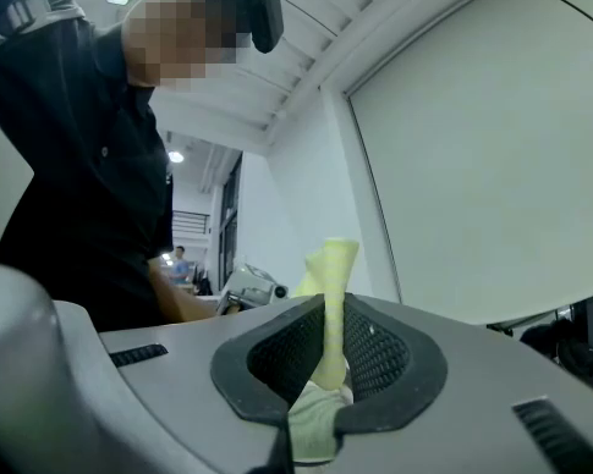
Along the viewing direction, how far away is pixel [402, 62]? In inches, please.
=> 31.0 inches
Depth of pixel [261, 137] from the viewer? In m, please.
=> 2.101 meters
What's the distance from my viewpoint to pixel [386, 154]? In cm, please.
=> 96.4 centimeters
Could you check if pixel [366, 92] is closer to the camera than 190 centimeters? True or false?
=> true
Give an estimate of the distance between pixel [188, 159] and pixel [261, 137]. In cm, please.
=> 471.3 centimeters
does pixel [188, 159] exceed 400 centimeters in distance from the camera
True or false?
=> true
